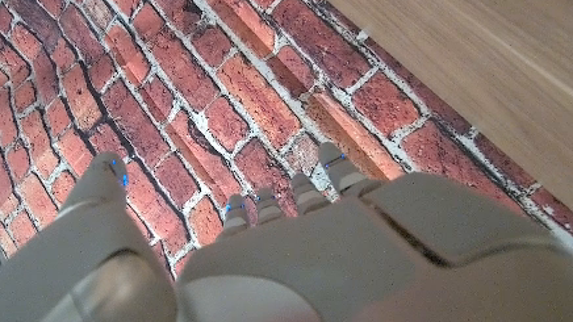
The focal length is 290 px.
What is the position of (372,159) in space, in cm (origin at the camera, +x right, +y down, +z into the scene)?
(12.5, -0.3, 48.1)

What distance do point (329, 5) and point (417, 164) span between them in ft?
0.895

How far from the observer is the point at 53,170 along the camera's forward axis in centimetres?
54.9

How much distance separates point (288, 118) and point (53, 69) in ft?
1.983

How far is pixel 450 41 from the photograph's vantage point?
1.164ft

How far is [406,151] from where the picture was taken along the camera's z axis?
1.556 feet

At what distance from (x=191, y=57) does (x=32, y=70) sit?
1.586 feet

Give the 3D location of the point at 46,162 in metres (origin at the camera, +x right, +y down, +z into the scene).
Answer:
(-0.520, 0.004, 0.549)

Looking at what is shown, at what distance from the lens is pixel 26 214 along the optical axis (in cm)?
55.5

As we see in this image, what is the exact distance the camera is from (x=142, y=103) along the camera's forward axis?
541 mm

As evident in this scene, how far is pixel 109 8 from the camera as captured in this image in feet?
1.963

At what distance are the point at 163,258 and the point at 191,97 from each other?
28.8cm

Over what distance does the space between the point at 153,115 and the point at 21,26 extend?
0.505 m

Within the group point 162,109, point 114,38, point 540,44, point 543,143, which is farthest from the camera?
point 114,38

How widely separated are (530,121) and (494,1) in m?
0.148

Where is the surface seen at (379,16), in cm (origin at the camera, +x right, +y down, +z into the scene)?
(12.1, -18.1, 42.0)

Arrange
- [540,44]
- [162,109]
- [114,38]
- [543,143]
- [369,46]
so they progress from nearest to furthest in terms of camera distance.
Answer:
1. [540,44]
2. [543,143]
3. [369,46]
4. [162,109]
5. [114,38]

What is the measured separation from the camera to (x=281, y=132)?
50.1 cm

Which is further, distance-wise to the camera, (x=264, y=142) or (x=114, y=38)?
(x=114, y=38)

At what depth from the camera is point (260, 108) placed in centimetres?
50.9

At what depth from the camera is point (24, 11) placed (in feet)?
2.083

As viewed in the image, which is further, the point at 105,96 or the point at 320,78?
the point at 105,96

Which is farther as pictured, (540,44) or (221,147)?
(221,147)
